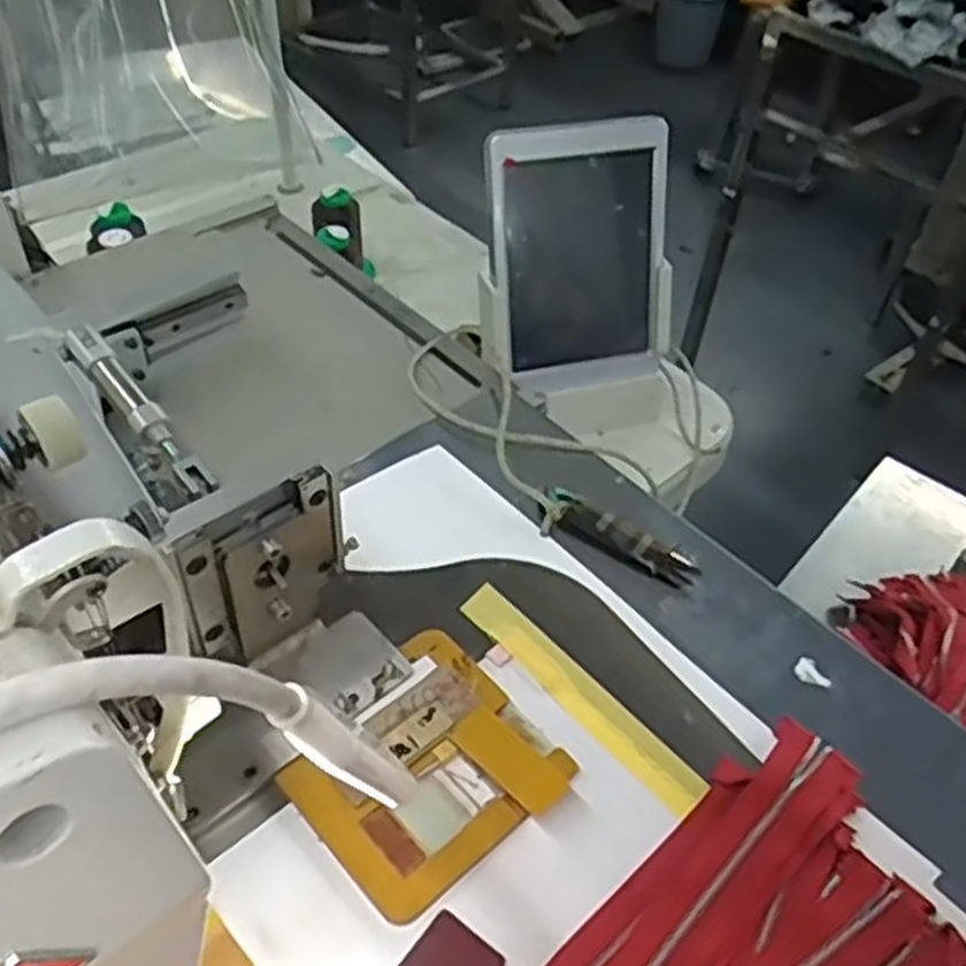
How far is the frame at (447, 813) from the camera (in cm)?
44.3
